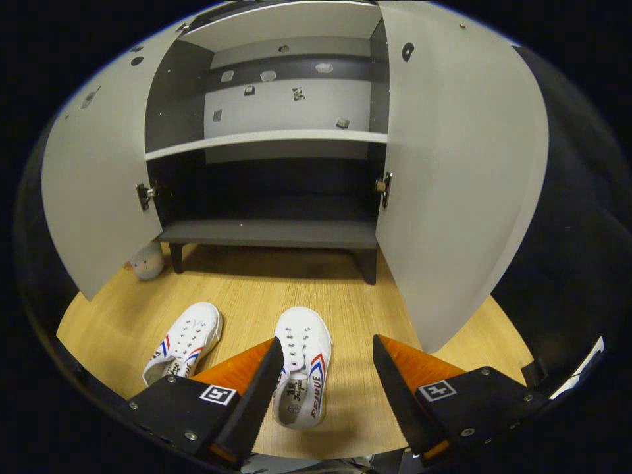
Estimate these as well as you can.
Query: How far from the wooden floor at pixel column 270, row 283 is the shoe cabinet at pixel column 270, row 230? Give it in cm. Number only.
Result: 12.2
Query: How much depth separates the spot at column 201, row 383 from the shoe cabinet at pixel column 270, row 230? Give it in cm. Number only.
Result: 30.3
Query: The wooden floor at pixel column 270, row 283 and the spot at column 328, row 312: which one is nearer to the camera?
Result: spot at column 328, row 312
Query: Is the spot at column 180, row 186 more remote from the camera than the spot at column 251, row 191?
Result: No.
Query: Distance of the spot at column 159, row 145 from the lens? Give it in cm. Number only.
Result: 31.1
